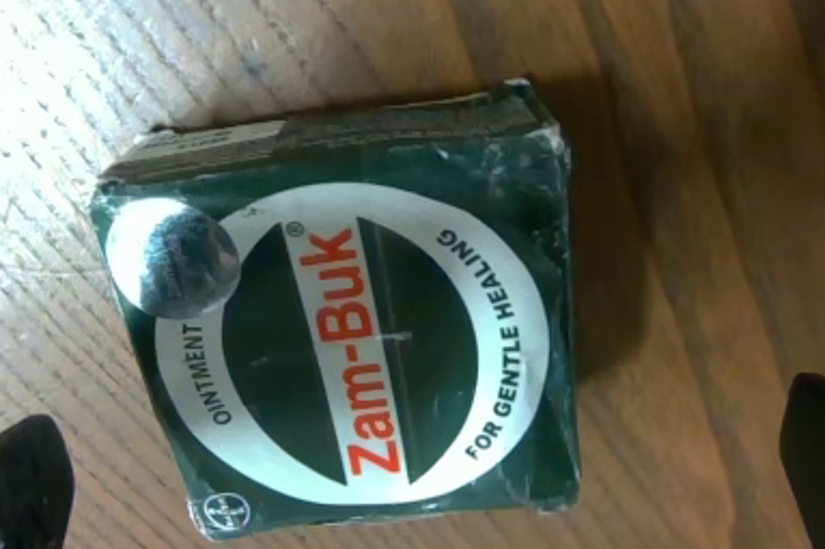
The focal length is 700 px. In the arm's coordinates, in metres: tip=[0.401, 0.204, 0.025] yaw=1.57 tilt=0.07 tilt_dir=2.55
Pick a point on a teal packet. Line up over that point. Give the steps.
Teal packet: at (339, 248)
Spot straight below the gripper: (399, 414)
Offset right in the image ≈ -0.008 m
Offset up in the image ≈ 0.027 m
Image right, in the arm's axes = (cos(yaw), sin(yaw)) = (cos(1.57), sin(1.57)) = (0.001, 1.000)
Image up, in the arm's axes = (-sin(yaw), cos(yaw)) = (-1.000, 0.001)
Move = offset right × image right + offset up × image up = -0.008 × (0.001, 1.000) + 0.027 × (-1.000, 0.001) = (-0.027, -0.008) m
Goal = tip + move = (0.401, 0.204) + (-0.027, -0.008) = (0.374, 0.196) m
Length of the move = √((-0.027)² + (-0.008)²) = 0.028 m
Lined up already (within 0.02 m)? 0.028 ≥ 0.02, so no
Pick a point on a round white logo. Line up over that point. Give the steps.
Round white logo: at (315, 212)
Spot straight below the gripper: (399, 414)
Offset right in the image ≈ -0.011 m
Offset up in the image ≈ 0.033 m
Image right, in the arm's axes = (cos(yaw), sin(yaw)) = (cos(1.57), sin(1.57)) = (0.001, 1.000)
Image up, in the arm's axes = (-sin(yaw), cos(yaw)) = (-1.000, 0.001)
Move = offset right × image right + offset up × image up = -0.011 × (0.001, 1.000) + 0.033 × (-1.000, 0.001) = (-0.033, -0.011) m
Goal = tip + move = (0.401, 0.204) + (-0.033, -0.011) = (0.368, 0.193) m
Length of the move = √((-0.033)² + (-0.011)²) = 0.035 m
Lined up already (within 0.02 m)? 0.035 ≥ 0.02, so no
